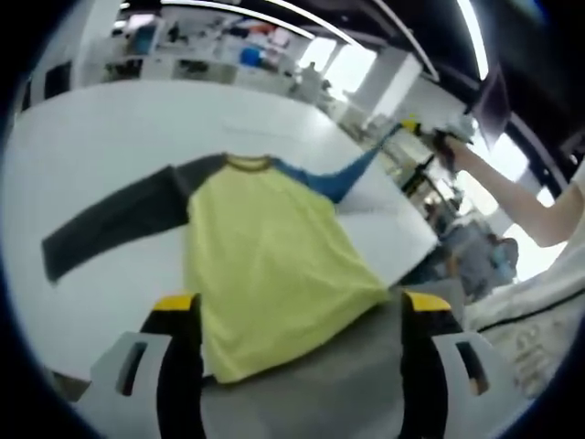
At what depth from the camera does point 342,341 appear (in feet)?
0.837

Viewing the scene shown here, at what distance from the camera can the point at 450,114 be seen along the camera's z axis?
9.863 ft

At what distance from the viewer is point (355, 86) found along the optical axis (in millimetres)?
3982

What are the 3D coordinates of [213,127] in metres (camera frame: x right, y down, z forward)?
(-0.259, -0.259, 0.499)

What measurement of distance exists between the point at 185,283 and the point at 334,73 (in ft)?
19.101

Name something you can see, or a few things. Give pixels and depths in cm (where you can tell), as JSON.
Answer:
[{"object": "dark grey sleeve", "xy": [110, 224]}, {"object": "white table", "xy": [101, 137]}, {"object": "blue sleeve", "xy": [334, 179], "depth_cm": 51.1}]

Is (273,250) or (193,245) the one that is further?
(273,250)

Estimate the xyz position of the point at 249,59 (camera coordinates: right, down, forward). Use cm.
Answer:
(-62.1, -190.7, 178.4)

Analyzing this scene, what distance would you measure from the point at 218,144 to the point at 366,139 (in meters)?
3.743

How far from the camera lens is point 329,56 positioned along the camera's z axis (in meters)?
4.193

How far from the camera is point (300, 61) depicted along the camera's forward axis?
4.361m

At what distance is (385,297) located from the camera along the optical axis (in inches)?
12.72

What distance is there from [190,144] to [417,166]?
1.056 m

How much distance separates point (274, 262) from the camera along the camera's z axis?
0.994 ft

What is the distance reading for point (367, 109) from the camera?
3.735 meters

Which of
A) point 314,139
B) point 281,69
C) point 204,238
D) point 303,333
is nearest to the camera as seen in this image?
point 303,333

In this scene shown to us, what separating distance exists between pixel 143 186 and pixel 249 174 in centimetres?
23.7

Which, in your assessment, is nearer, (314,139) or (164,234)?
(164,234)
